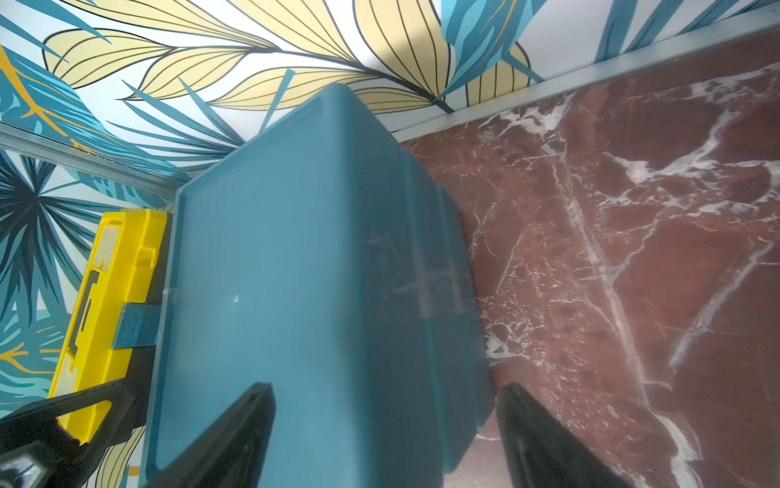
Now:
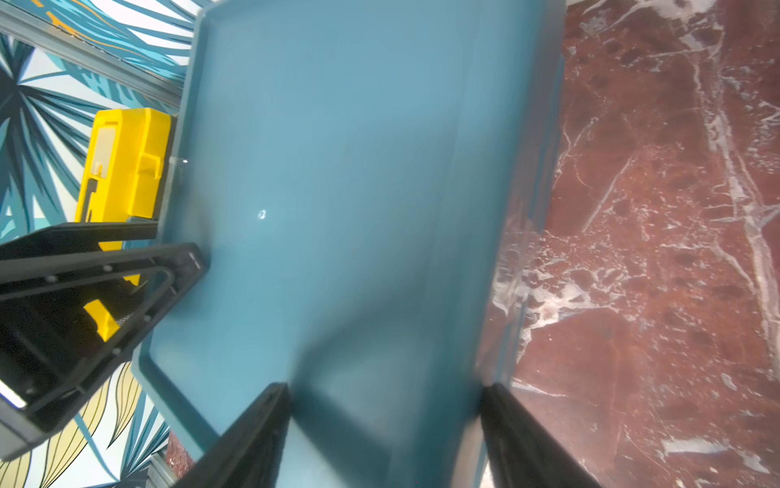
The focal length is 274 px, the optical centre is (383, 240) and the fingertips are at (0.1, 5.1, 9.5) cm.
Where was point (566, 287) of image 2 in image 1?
[490, 340]
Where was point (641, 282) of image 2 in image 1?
[541, 332]
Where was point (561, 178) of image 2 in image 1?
[476, 250]
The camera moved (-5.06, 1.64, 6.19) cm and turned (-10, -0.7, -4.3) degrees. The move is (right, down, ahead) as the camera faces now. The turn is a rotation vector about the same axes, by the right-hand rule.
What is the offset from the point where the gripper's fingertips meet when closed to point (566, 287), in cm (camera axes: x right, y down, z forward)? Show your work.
Same point in image 1: (490, 340)
Lens distortion: small
Without the rotation = (490, 340) rotated by (10, 0.7, 4.3) degrees = (483, 296)
Shift in x = 483 - 566 = -83 px
Pixels from centre = 483 - 383 = 100 px
Depth = (focal length * move right - pixels from centre * move ahead) / shift = (274 * (-5.06) - 100 * 6.19) / (-83) = (-1386.44 - 619) / (-83) = -2005.44 / (-83) = 24.2 cm
Right of the camera ≈ 16.3 cm
Down from the camera ≈ 3.9 cm
From the fingertips = (right, down, depth) - fingertips = (16.3, 3.9, 24.2) - (0.1, 5.1, 9.5) = (16.2, -1.2, 14.7) cm
Between the fingers? no
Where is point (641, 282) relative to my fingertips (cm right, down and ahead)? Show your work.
Same point in image 1: (541, 332)
Lens distortion: small
Without the rotation = (541, 332) rotated by (10, 0.7, 4.3) degrees = (533, 293)
Shift in x = 533 - 641 = -108 px
Pixels from centre = 533 - 383 = 150 px
Depth = (focal length * move right - pixels from centre * move ahead) / shift = (274 * (-5.06) - 150 * 6.19) / (-108) = (-1386.44 - 928.5) / (-108) = -2314.94 / (-108) = 21.4 cm
Right of the camera ≈ 20.2 cm
Down from the camera ≈ 3.1 cm
From the fingertips = (right, down, depth) - fingertips = (20.2, 3.1, 21.4) - (0.1, 5.1, 9.5) = (20.1, -2.0, 11.9) cm
Between the fingers? no
